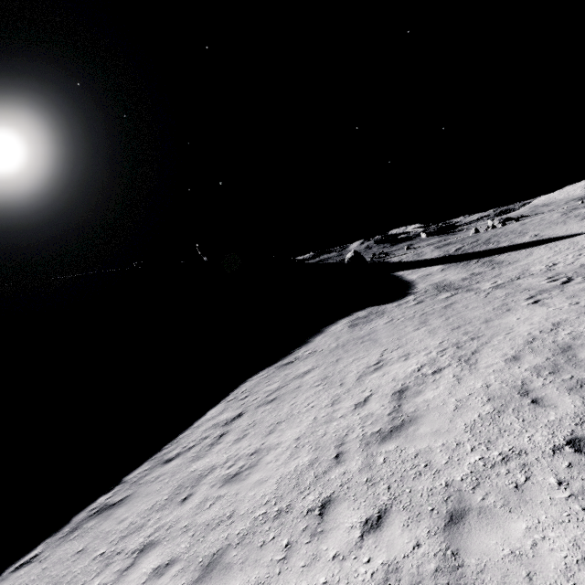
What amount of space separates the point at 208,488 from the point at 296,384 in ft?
17.9

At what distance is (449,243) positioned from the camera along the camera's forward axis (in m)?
47.5

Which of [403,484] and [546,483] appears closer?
[546,483]

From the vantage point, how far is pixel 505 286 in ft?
54.9

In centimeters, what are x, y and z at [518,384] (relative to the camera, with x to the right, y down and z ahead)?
(505, 205, 654)

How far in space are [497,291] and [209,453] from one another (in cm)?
1639

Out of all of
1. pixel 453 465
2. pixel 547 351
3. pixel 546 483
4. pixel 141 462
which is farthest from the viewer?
pixel 141 462

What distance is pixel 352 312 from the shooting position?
24.9 metres

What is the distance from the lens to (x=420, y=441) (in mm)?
6020

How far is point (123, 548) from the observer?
6.53 meters

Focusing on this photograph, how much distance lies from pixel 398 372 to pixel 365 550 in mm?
6150

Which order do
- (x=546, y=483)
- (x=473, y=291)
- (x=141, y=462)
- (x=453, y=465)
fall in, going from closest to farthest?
(x=546, y=483) < (x=453, y=465) < (x=141, y=462) < (x=473, y=291)

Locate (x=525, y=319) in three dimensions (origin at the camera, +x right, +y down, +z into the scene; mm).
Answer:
(8146, 944, 10242)

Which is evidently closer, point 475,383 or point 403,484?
point 403,484

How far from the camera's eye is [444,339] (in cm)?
1104

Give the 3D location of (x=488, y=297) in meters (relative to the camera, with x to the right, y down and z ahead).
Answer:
(10.26, 0.26, 15.30)

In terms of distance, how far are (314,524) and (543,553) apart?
3.19 metres

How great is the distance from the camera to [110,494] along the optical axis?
29.7 ft

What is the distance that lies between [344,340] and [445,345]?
6.37 meters

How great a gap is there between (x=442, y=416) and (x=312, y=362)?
27.1 feet

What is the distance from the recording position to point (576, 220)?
1196 inches

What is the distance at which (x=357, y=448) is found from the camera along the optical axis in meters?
6.64

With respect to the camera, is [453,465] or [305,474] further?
[305,474]
